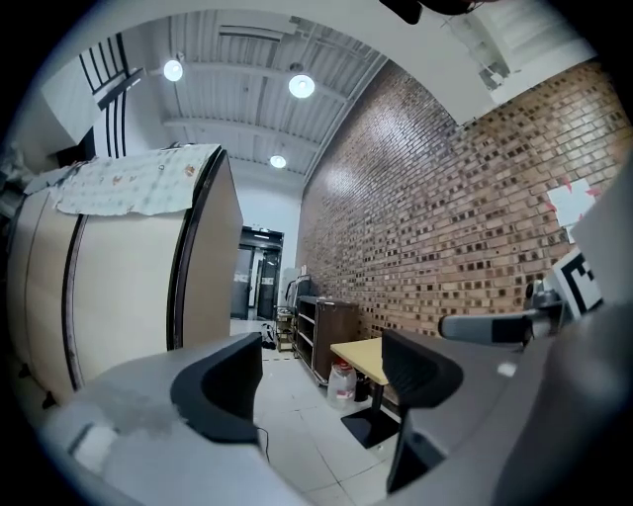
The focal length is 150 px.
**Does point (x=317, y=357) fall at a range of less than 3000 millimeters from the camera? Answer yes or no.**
yes

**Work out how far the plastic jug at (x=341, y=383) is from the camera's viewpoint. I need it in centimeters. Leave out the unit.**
115.2

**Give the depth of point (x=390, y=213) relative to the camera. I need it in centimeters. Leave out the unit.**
153.3

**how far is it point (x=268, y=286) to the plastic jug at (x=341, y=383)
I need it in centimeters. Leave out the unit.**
440.1

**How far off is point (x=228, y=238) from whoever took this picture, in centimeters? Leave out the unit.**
101.9

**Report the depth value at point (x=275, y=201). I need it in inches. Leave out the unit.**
220.8

